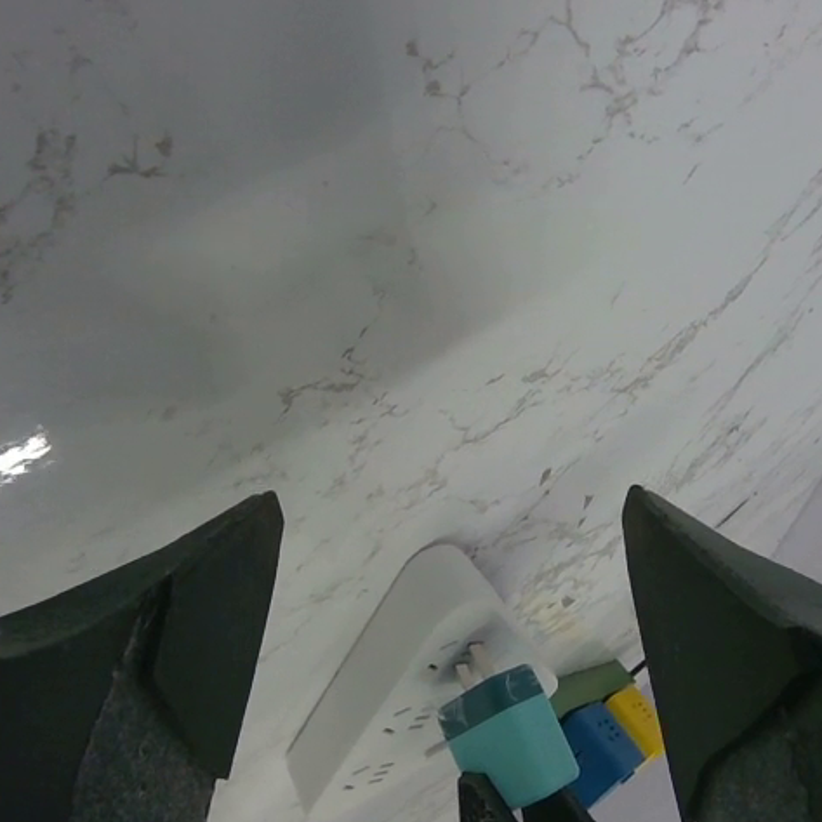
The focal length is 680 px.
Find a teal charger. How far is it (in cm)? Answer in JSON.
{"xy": [503, 730], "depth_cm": 25.0}
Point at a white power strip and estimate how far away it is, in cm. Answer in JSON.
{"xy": [371, 730], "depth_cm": 28.4}
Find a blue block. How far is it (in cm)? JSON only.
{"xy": [607, 755], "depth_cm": 53.4}
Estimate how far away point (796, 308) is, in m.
0.365
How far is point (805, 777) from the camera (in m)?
0.071
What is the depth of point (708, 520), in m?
0.558
